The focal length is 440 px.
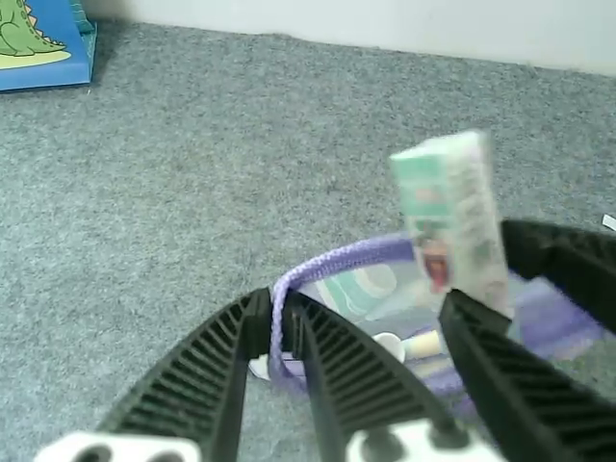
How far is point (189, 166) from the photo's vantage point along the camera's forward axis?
15.39 inches

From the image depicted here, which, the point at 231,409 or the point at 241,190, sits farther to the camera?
the point at 241,190

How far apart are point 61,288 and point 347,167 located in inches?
10.05

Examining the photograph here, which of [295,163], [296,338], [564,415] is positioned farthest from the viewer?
[295,163]

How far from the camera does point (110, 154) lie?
391 mm

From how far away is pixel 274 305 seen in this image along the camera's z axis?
133 millimetres

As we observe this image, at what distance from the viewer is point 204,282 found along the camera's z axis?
33.7 centimetres

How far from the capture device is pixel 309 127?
1.382 feet

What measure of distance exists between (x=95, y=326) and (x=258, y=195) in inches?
6.40

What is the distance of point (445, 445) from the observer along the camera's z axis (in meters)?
0.07

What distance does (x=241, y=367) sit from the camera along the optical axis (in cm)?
10.9

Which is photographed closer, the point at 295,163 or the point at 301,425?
the point at 301,425

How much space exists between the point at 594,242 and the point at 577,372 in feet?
0.86

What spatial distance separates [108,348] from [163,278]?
0.06m

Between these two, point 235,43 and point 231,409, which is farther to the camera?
point 235,43

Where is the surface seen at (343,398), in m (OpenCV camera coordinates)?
(0.009, 0.034, 0.088)

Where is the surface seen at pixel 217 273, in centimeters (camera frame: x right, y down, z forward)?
(-6.5, 3.6, 34.1)

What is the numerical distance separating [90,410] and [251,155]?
23.7 centimetres

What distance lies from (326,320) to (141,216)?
0.28 m

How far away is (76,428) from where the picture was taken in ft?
0.92

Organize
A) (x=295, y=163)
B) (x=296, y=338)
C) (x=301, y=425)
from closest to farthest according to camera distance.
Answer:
(x=296, y=338) < (x=301, y=425) < (x=295, y=163)

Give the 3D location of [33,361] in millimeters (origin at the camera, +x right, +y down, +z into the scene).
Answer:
(-185, 93, 305)

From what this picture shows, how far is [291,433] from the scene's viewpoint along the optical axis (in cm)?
28.6
